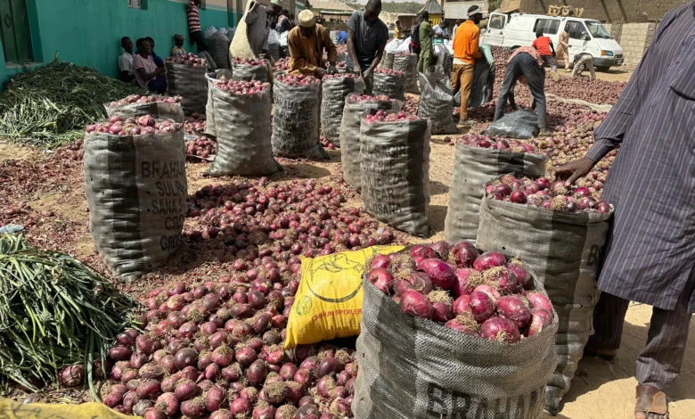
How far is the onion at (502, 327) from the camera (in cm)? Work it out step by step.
Endpoints: (480, 326), (520, 336)
Actual size ≈ 13.3 cm
Size in the image = √((520 − 480)² + (336 − 326)²) = 41 px
Focal length ≈ 480 px
Distance from the camera = focal length × actual size / size in the image = 480 × 13.3 / 41 = 155.7 cm
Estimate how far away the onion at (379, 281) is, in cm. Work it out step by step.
Endpoints: (369, 272), (392, 291)
Actual size ≈ 10.9 cm
Size in the image = √((392 − 369)² + (291 − 272)²) = 30 px
Distance from the camera = focal length × actual size / size in the image = 480 × 10.9 / 30 = 174.4 cm
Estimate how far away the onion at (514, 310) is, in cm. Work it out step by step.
Endpoints: (499, 298), (529, 320)
Actual size ≈ 12.8 cm
Size in the image = √((529 − 499)² + (320 − 298)²) = 37 px
Distance from the camera = focal length × actual size / size in the image = 480 × 12.8 / 37 = 166.1 cm
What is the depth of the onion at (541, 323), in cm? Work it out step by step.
Endpoints: (535, 307), (535, 334)
Actual size ≈ 9.1 cm
Size in the image = 334 − 307 = 27 px
Distance from the camera = focal length × actual size / size in the image = 480 × 9.1 / 27 = 161.8 cm
